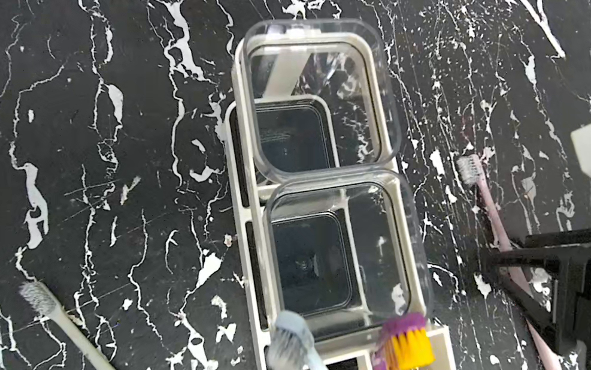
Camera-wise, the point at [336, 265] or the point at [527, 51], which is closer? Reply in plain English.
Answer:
The point at [336, 265], by the look of it.
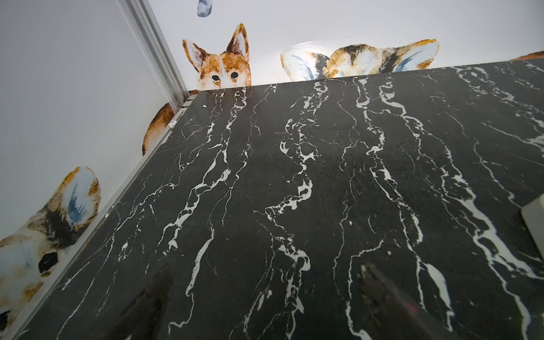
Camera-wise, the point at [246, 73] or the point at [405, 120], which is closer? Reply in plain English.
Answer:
The point at [405, 120], by the look of it.
